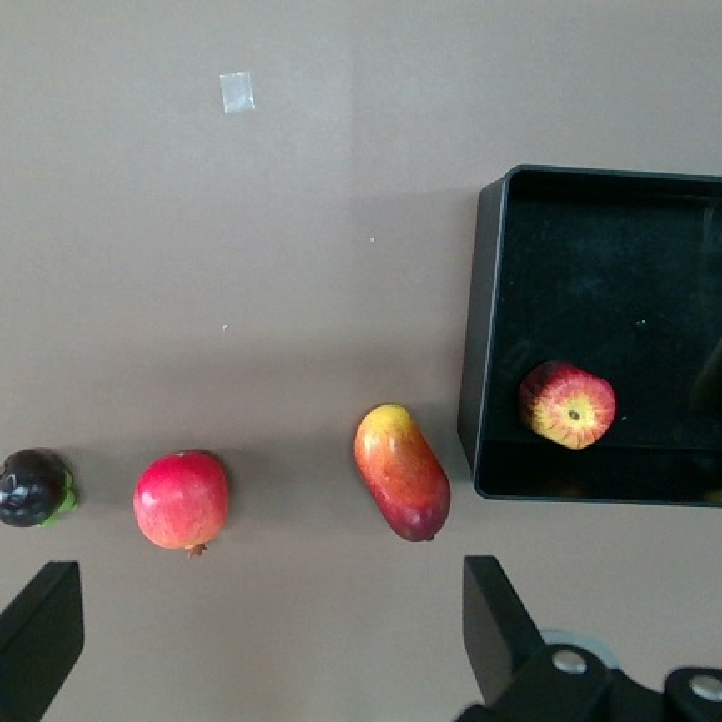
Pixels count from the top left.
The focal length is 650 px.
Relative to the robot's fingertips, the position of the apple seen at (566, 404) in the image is higher.
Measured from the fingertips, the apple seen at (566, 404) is 0.40 metres away.
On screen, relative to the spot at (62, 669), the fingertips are higher.
